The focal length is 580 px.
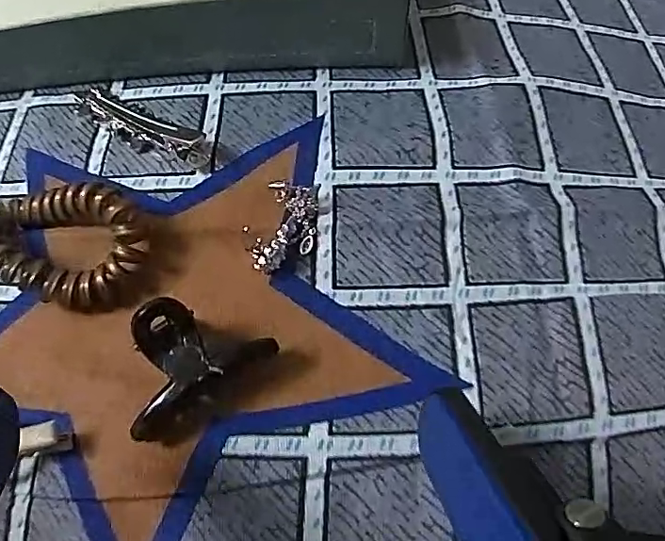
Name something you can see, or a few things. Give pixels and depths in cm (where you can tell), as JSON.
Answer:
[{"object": "grey-green tray", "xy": [101, 52], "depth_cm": 18.9}, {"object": "brown coil hair tie", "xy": [58, 245]}, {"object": "brown star", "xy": [326, 357], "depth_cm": 15.6}, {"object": "silver clip", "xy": [143, 127], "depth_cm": 18.4}, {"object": "sparkly earring", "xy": [289, 226], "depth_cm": 17.2}]

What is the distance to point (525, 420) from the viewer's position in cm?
14.7

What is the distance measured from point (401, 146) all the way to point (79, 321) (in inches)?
4.57

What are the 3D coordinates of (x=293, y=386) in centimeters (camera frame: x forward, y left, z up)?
(15.2, 1.0, -3.1)

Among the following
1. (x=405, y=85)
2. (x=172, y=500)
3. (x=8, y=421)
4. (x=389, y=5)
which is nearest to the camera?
(x=8, y=421)

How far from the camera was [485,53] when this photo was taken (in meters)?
0.21

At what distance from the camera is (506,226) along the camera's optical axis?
0.18 m

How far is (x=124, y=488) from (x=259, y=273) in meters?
0.07

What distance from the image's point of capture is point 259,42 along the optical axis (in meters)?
0.19

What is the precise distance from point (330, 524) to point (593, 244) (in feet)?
0.38

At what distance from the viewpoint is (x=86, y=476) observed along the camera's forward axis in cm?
13.7

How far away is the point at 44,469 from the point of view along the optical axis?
13.7 cm

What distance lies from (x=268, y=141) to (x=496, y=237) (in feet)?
0.27

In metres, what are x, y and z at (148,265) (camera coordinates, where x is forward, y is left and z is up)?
(0.167, 0.055, 0.001)

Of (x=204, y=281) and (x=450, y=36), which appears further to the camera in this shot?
(x=450, y=36)

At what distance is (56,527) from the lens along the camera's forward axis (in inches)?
5.13

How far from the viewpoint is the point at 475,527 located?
0.09m

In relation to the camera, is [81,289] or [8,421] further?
[81,289]
